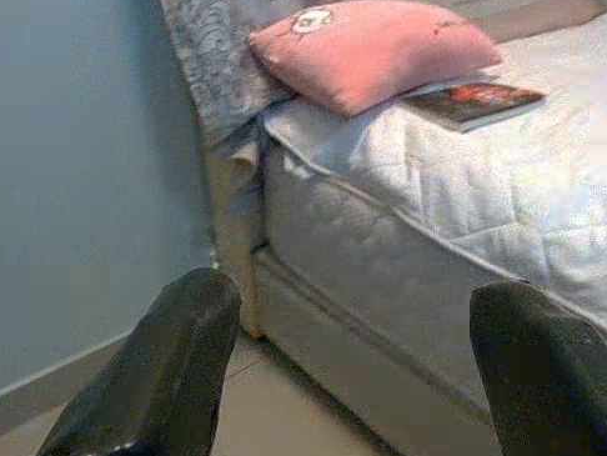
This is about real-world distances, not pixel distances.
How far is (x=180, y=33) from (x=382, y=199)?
42.0cm

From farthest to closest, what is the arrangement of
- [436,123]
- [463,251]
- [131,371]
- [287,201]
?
1. [287,201]
2. [436,123]
3. [463,251]
4. [131,371]

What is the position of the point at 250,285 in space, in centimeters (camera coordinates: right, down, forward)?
(-11.5, 12.5, 109.9)

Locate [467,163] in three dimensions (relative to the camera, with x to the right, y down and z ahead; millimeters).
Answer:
(206, -81, 639)

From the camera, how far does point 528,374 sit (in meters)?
0.075

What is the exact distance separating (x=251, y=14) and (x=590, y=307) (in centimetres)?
69.8

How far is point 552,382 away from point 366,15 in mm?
827

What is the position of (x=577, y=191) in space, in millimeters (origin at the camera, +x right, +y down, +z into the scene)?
(302, -40, 553)

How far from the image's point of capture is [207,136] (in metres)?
0.875

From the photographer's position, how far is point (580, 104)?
30.29 inches

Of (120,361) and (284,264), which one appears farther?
(284,264)

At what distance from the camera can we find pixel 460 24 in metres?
0.851

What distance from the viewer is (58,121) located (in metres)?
0.872

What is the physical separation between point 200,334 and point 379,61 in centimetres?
74.9

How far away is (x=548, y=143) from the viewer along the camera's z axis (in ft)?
2.126

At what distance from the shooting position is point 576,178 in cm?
57.1

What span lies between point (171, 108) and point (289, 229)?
0.327 meters

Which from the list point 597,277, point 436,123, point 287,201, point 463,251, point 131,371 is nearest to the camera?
point 131,371

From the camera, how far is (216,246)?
1153mm

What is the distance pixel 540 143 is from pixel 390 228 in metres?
0.221

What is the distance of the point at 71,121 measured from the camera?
0.884m

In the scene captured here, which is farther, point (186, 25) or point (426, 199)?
point (186, 25)

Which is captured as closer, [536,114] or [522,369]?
[522,369]
